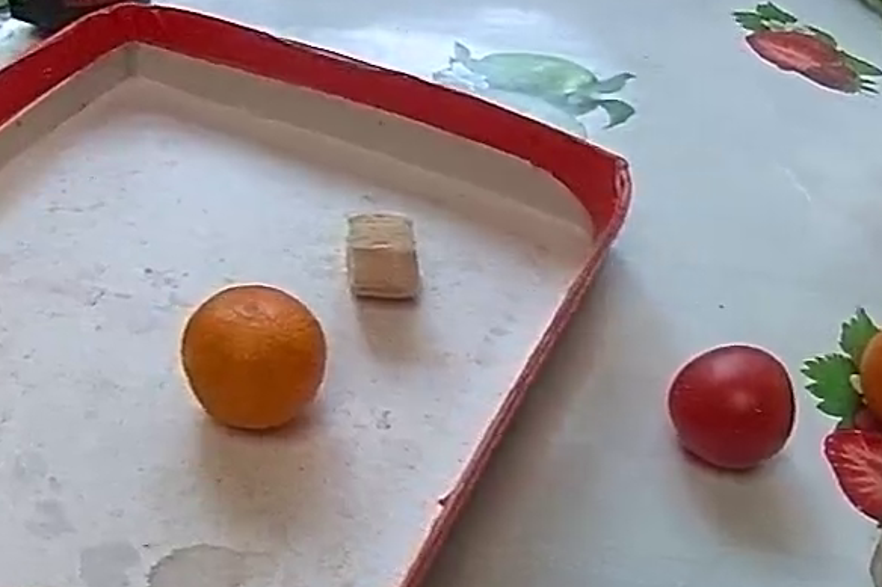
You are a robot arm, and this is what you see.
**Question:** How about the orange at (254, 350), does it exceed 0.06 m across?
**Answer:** no

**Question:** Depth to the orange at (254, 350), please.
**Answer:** 0.204 m

